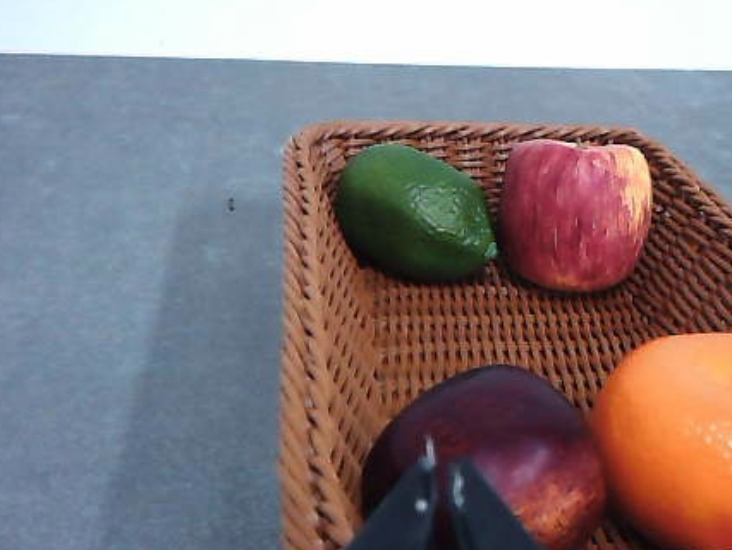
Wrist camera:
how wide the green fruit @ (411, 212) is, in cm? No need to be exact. Around 6 cm, I'd say.
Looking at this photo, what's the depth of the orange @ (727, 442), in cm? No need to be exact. It's roughly 22 cm from the lens.
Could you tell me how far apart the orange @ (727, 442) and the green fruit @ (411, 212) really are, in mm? Just about 180 mm.
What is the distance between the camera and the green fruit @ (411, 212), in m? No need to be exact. Roughly 0.35 m.
